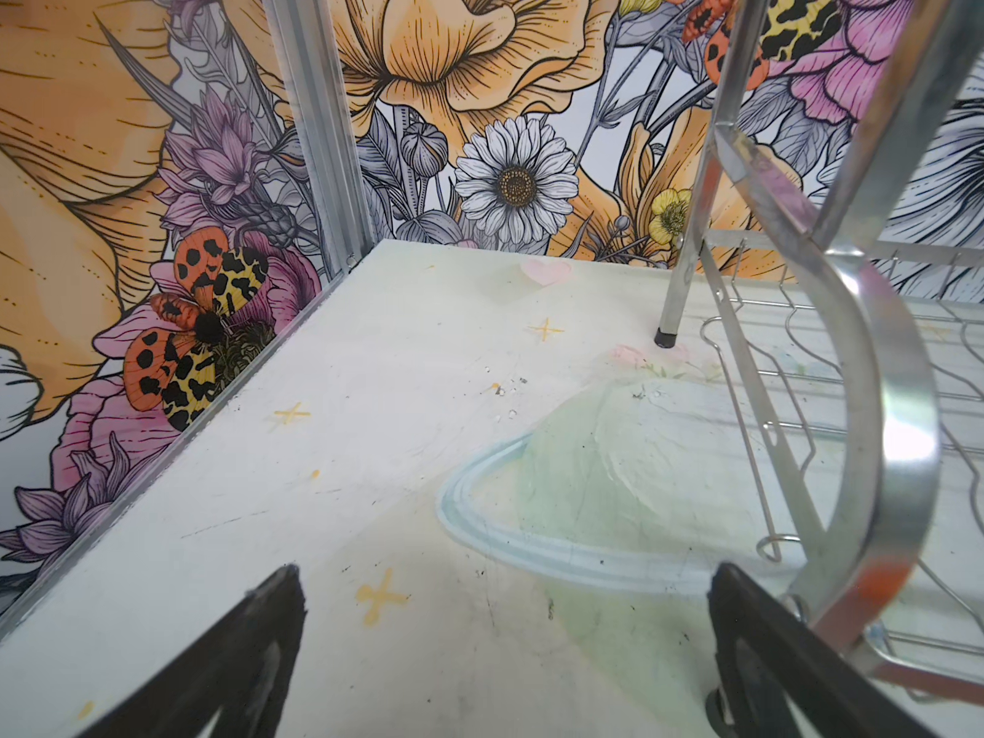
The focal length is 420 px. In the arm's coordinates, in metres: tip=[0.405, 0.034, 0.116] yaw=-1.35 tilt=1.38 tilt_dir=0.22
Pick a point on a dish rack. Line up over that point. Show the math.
Dish rack: pixel (898, 426)
Spot straight below the gripper: (503, 732)
Offset right in the picture ≈ 0.084 m
Offset up in the picture ≈ 0.016 m
Picture right, in the arm's axes = (cos(yaw), sin(yaw)) = (cos(-1.35), sin(-1.35)) = (0.219, -0.976)
Picture up, in the arm's axes = (-sin(yaw), cos(yaw)) = (0.976, 0.219)
Move = offset right · picture right + offset up · picture up = 0.084 · (0.219, -0.976) + 0.016 · (0.976, 0.219) = (0.034, -0.078) m
Goal = tip + move = (0.405, 0.034) + (0.034, -0.078) = (0.439, -0.044) m
Distance to move = √(0.034² + (-0.078)²) = 0.085 m
Lined up before moving (within 0.02 m)? 0.085 ≥ 0.02, so no
